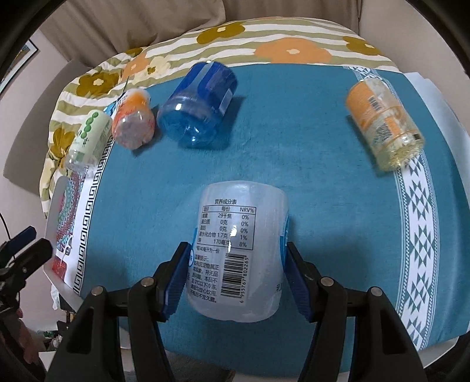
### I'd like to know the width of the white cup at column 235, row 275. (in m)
Best guess: 0.051 meters.

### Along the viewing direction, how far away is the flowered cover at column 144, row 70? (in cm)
Close to 68.7 centimeters.

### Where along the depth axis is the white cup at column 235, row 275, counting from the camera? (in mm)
84 millimeters.

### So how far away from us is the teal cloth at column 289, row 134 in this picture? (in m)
Somewhere near 0.170 meters.

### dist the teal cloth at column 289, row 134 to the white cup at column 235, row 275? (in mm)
Looks like 146 millimeters.

